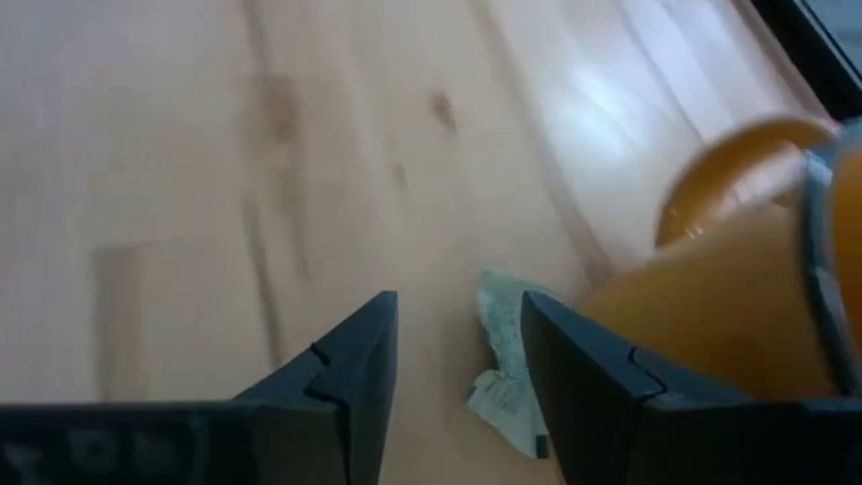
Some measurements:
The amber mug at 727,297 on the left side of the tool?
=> No.
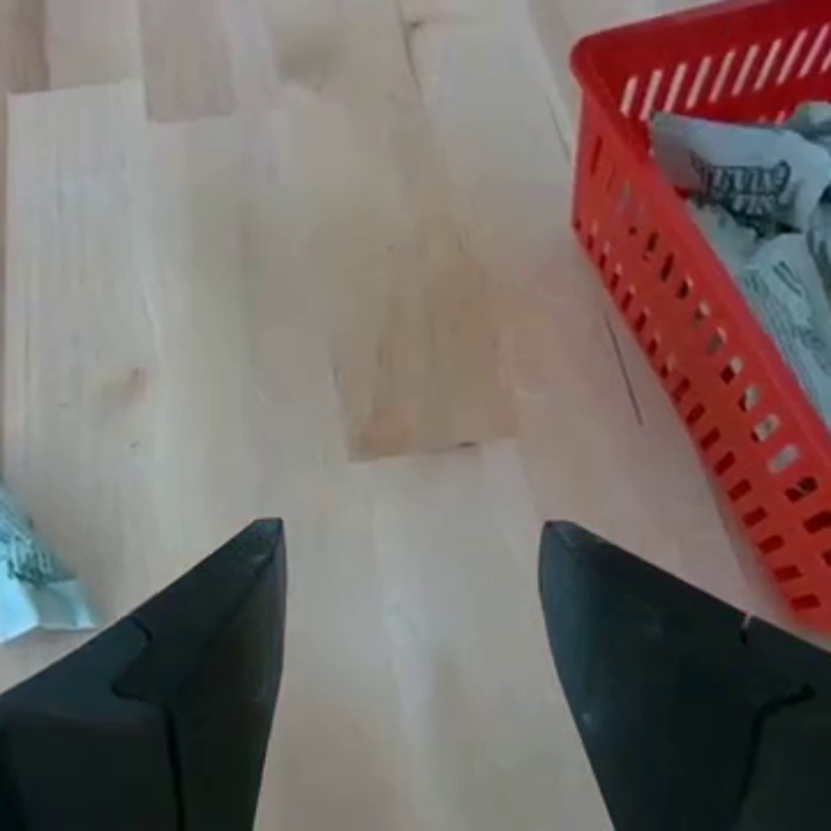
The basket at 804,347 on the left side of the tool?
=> No.
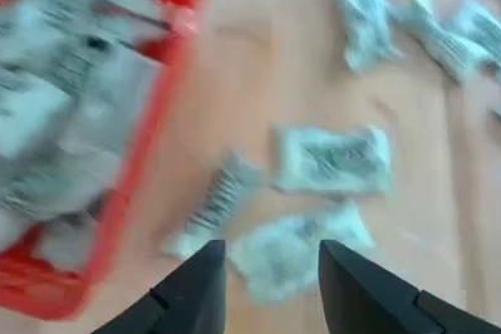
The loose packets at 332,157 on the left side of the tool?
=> No.
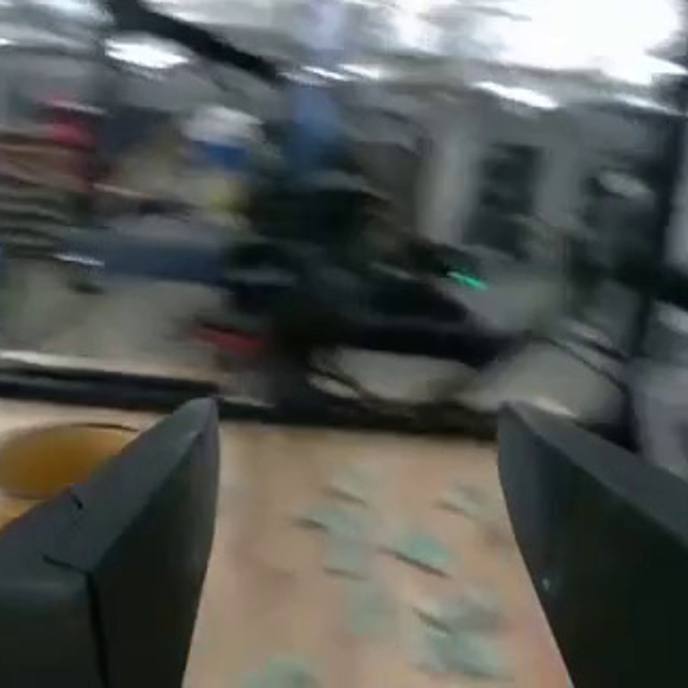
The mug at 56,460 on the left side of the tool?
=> Yes.
